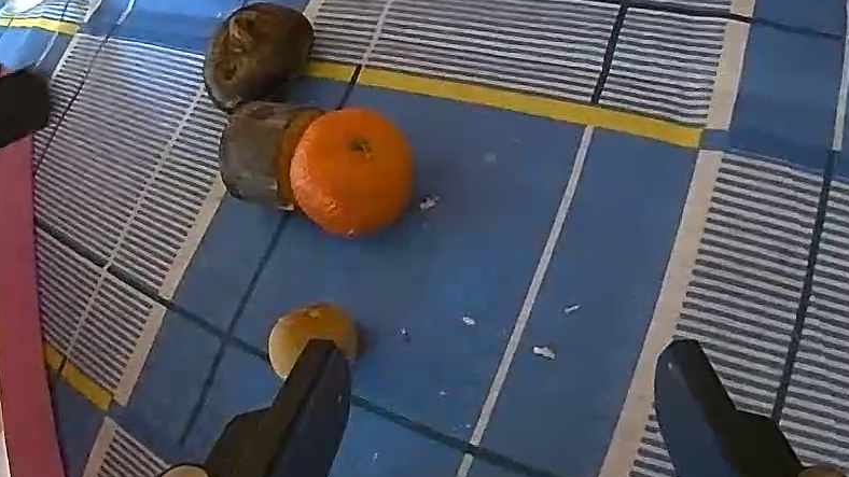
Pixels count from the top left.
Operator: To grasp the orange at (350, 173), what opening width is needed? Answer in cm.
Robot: Looks like 3.7 cm.
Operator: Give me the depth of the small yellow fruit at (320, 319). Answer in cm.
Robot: Roughly 18.4 cm from the viewpoint.
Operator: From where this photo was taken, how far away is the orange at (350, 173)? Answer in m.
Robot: Depth: 0.191 m.
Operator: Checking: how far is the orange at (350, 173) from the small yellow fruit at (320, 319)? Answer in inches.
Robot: Roughly 1.7 in.
